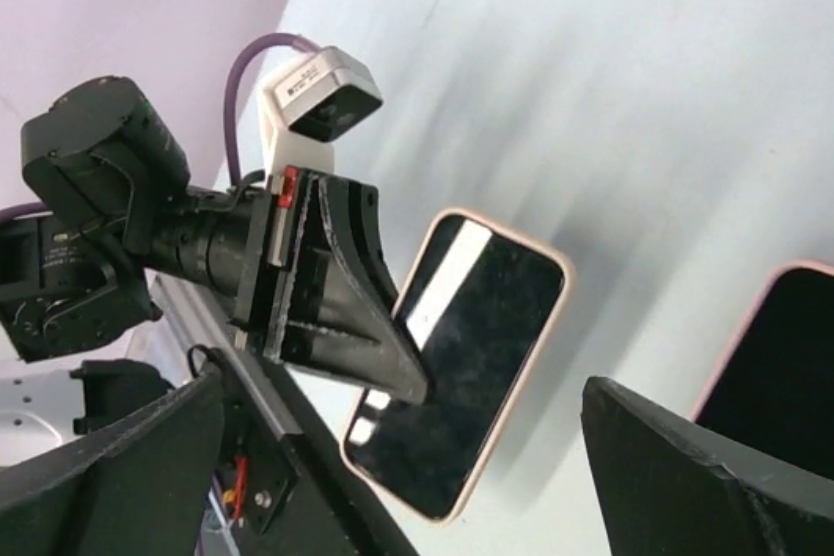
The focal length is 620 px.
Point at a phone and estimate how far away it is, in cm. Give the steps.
Location: (482, 299)
Endpoints: (386, 490), (513, 232)
Span in pixels = √((513 − 386)² + (490 − 232)²) = 288 px
Actual span ≈ 14.5 cm
Depth = focal length × actual span / span in pixels = 620 × 14.5 / 288 = 31.2 cm
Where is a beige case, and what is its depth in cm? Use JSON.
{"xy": [492, 225], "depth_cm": 28.4}
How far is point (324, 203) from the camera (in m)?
0.30
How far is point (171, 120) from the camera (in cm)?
68.5
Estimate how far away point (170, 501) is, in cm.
11.6
